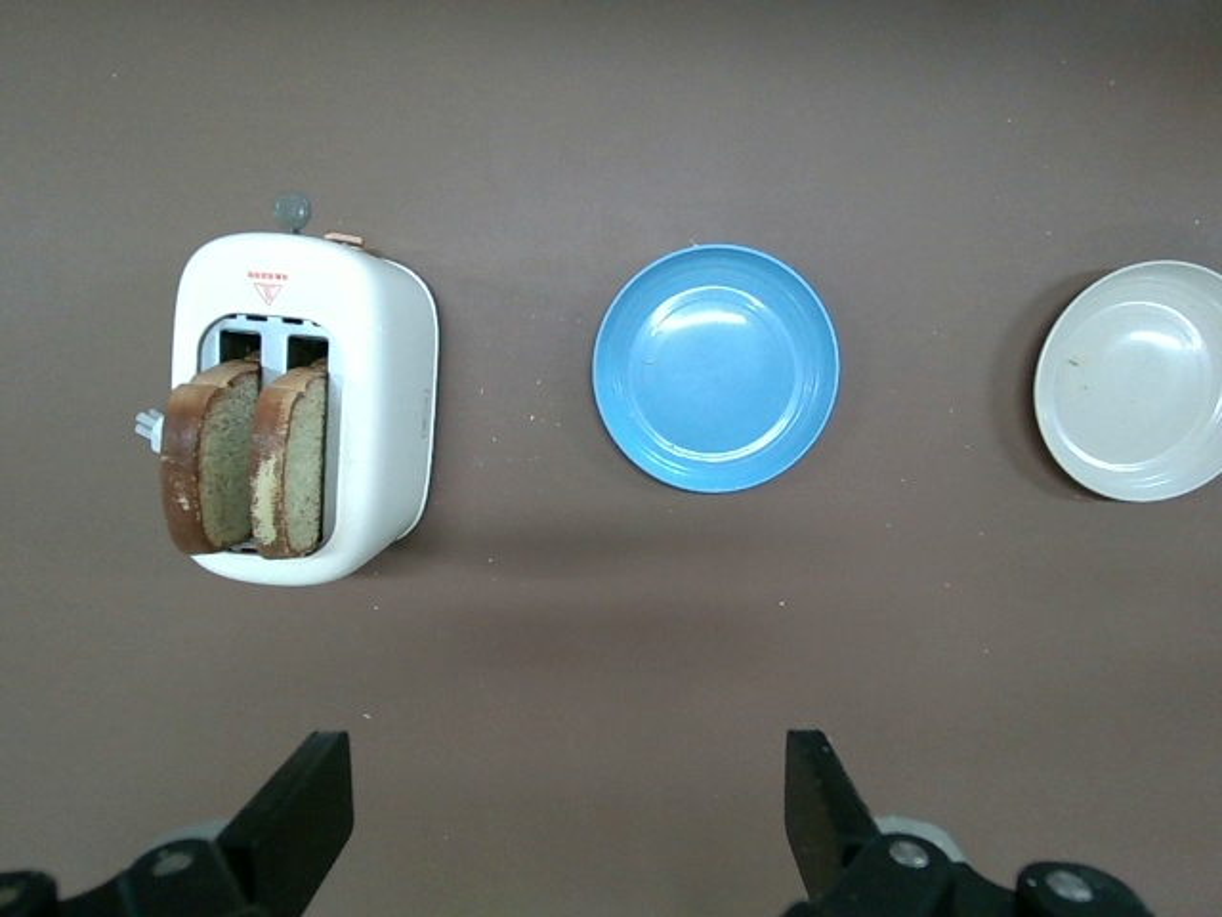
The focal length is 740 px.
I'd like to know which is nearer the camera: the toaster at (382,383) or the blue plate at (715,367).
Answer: The toaster
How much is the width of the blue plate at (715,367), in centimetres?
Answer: 19.8 centimetres
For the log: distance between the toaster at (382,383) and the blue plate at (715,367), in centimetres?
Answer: 27.1 centimetres
